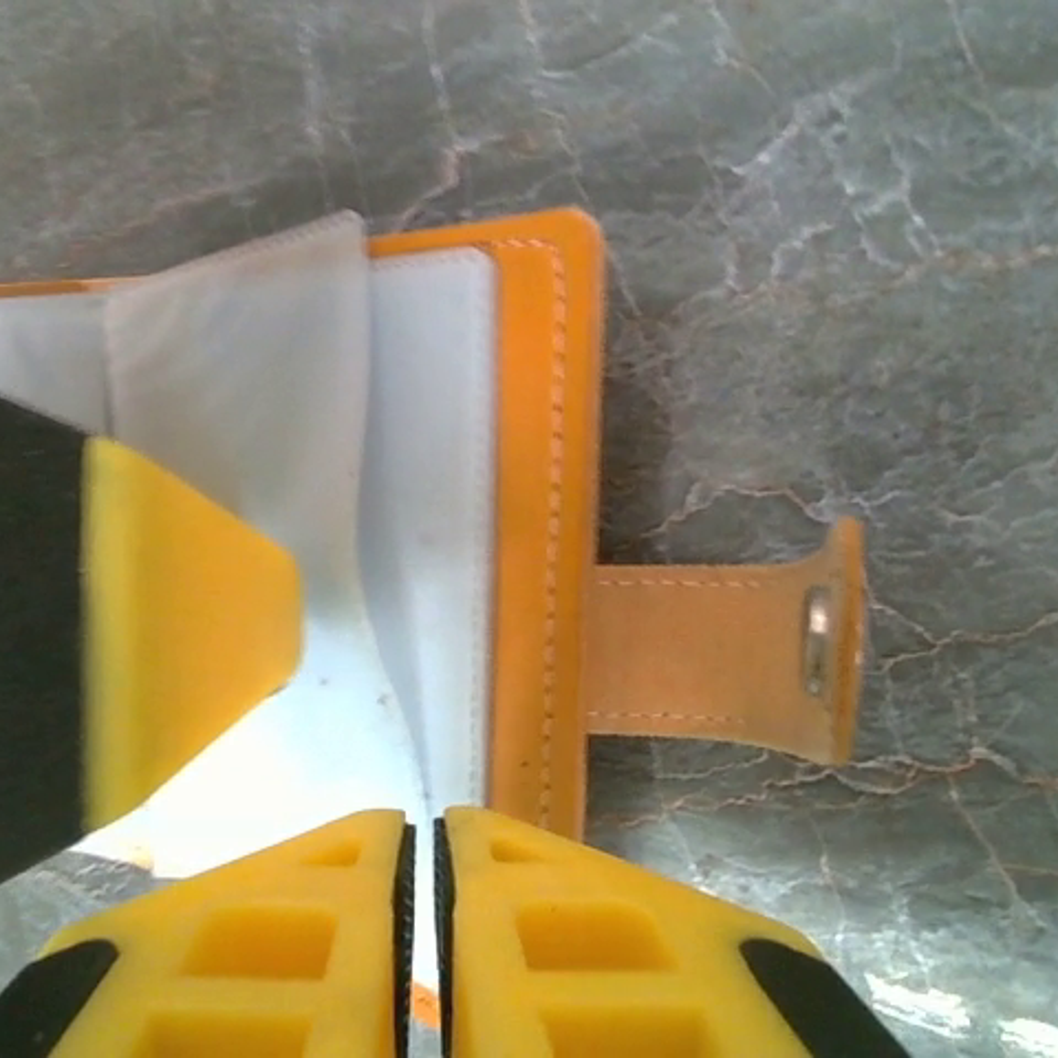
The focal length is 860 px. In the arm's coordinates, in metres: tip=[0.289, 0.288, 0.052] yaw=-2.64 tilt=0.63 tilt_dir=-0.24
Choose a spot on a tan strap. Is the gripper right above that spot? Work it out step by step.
Tan strap: at (702, 651)
Spot straight below the gripper: (486, 799)
Error right in the image ≈ 0.023 m
Error up in the image ≈ 0.018 m
Image right, in the arm's axes = (cos(yaw), sin(yaw)) = (cos(-2.64), sin(-2.64)) = (-0.877, -0.481)
Image up, in the arm's axes = (-sin(yaw), cos(yaw)) = (0.481, -0.877)
Move = error right * image right + error up * image up = 0.023 * (-0.877, -0.481) + 0.018 * (0.481, -0.877) = (-0.012, -0.027) m
New position = tip + move = (0.289, 0.288) + (-0.012, -0.027) = (0.277, 0.261) m
Length of the move = sqrt((-0.012)^2 + (-0.027)^2) = 0.030 m
Lined up (within 0.02 m)? 0.030 >= 0.02, so no
